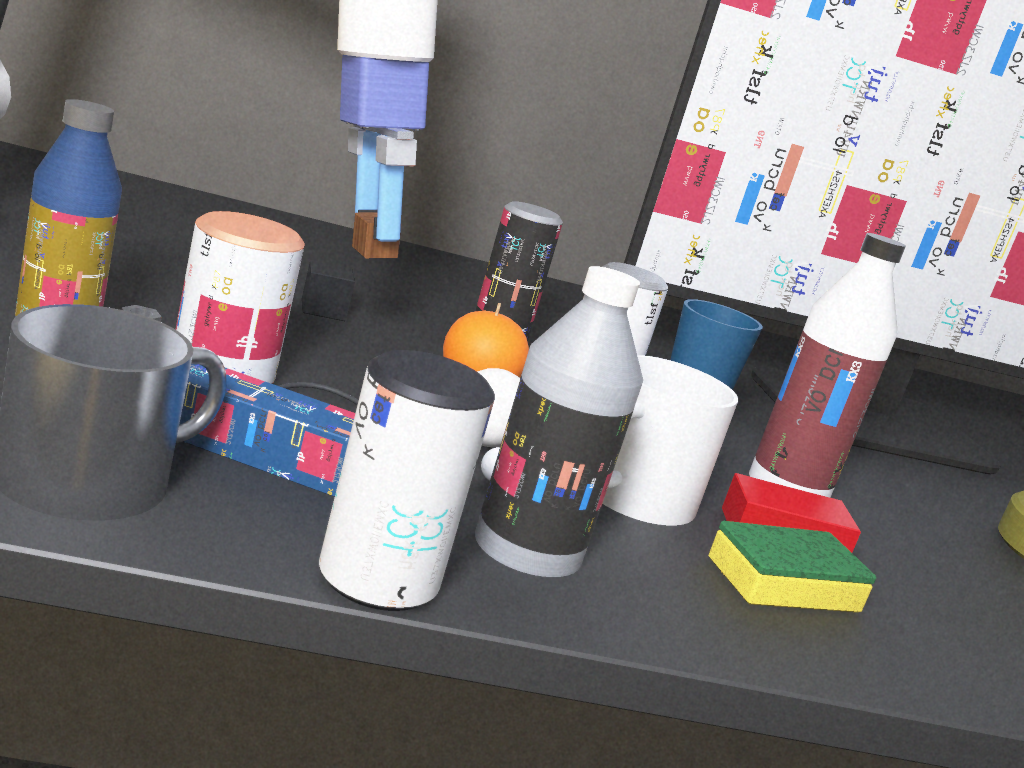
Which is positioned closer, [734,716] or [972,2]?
[734,716]

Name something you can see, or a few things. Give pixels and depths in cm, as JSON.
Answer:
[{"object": "bottle", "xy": [832, 375], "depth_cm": 85.1}]

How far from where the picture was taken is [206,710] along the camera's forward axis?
1530 mm

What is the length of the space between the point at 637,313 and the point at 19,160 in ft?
2.371

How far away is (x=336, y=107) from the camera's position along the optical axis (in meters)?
1.262

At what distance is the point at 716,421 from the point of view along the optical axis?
2.489ft

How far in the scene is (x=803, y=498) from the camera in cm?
81.1

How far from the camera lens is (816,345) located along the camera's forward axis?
2.807 feet

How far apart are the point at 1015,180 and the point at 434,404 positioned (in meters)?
0.766

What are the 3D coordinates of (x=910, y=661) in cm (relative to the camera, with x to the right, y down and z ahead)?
(24.2, 16.9, 69.1)

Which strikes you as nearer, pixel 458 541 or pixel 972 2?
pixel 458 541

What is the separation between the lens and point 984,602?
0.806 meters

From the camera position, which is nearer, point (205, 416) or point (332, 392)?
point (205, 416)

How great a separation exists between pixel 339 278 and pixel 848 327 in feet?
1.390

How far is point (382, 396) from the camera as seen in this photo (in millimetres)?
547

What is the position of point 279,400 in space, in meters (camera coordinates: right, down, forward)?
(-0.142, 0.010, 0.695)

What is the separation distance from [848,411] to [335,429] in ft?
1.324

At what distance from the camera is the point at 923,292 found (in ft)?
3.615
